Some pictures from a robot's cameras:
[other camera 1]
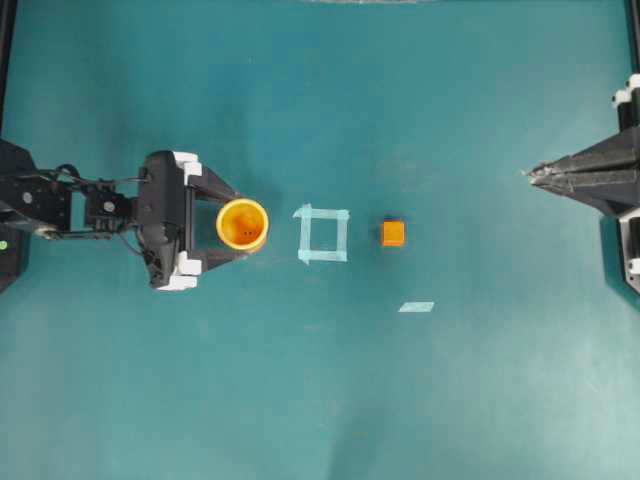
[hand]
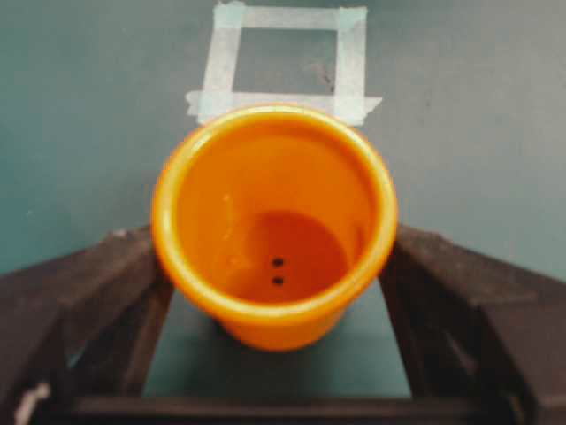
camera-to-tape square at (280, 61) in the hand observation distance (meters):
0.22
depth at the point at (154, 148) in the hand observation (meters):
0.20
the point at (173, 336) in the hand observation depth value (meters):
0.17
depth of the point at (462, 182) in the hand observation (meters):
0.19
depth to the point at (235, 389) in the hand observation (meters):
0.16
